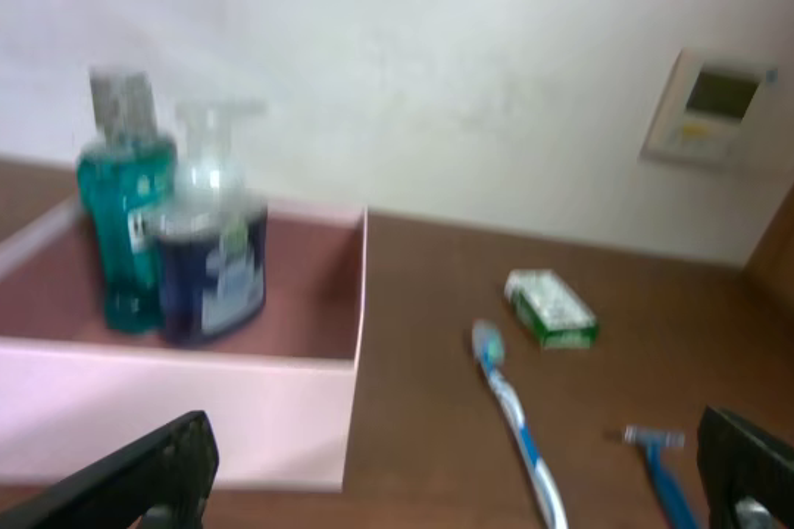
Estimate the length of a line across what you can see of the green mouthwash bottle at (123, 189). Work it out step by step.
Real size ≈ 17.2 cm
Endpoints: (111, 327), (134, 73)
Size in pixels = √((134 - 111)² + (327 - 73)²) = 255 px
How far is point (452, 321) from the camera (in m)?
0.437
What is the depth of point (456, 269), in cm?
52.5
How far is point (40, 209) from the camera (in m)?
0.462
